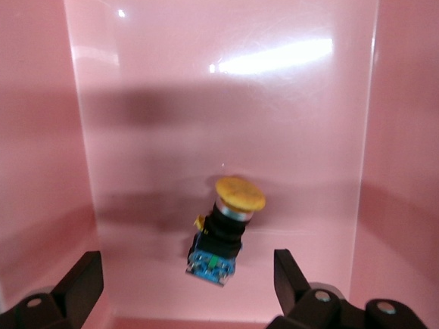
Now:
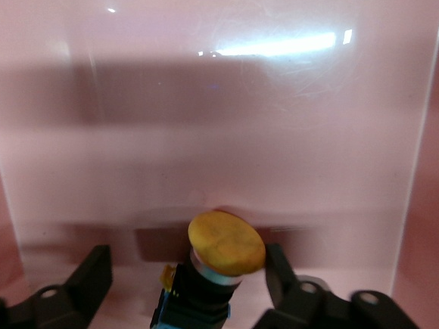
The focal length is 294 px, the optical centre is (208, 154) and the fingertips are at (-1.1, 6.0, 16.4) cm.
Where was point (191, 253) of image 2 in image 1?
[217, 201]
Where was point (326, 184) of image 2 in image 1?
[305, 158]
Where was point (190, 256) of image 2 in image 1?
[216, 203]
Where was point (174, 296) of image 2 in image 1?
[205, 233]
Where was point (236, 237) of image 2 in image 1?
[246, 190]
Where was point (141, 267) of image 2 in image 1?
[180, 220]
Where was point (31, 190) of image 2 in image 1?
[106, 170]
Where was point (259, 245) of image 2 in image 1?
[261, 196]
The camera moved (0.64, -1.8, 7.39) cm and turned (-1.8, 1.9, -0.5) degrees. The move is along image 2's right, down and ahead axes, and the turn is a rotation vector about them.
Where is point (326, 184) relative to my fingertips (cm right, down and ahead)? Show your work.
In image 1: (305, 158)
Lens distortion: small
With the camera's turn undone = (305, 158) rotated by (1.8, -1.9, 0.5) degrees = (294, 150)
Shift in y = 150 - 184 = -34 px
Pixels from centre = 150 - 154 = -4 px
Depth = (focal length × move down - pixels from centre × move ahead) / shift = (294 × (-1.8) - (-4) × 7.39) / (-34) = (-529.2 - (-29.56)) / (-34) = -499.64 / (-34) = 14.7 cm
Right of the camera = (x - centre x) × depth / focal length = (326 - 208) × 14.7 / 294 = 5.9 cm
Down from the camera = (y - centre y) × depth / focal length = (184 - 154) × 14.7 / 294 = 1.5 cm
Offset = (right, down, depth) - fingertips = (5.9, 1.5, 14.7) - (-1.1, 6.0, 16.4) = (7.0, -4.5, -1.7) cm
Is that point where the fingertips would close? no
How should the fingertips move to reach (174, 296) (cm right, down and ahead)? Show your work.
In image 1: (205, 233)
Lens distortion: small
With the camera's turn undone = (205, 233) rotated by (1.8, -1.9, 0.5) degrees = (195, 223)
Shift in y = 223 - 296 = -73 px
Pixels from centre = 223 - 154 = 69 px
Depth = (focal length × move down - pixels from centre × move ahead) / shift = (294 × (-1.8) - 69 × 7.39) / (-73) = (-529.2 - 509.91) / (-73) = -1039.11 / (-73) = 14.2 cm
Right of the camera = (x - centre x) × depth / focal length = (174 - 208) × 14.2 / 294 = -1.6 cm
Down from the camera = (y - centre y) × depth / focal length = (296 - 154) × 14.2 / 294 = 6.9 cm
Offset = (right, down, depth) - fingertips = (-1.6, 6.9, 14.2) - (-1.1, 6.0, 16.4) = (-0.5, 0.9, -2.2) cm
Is that point where the fingertips would close? yes
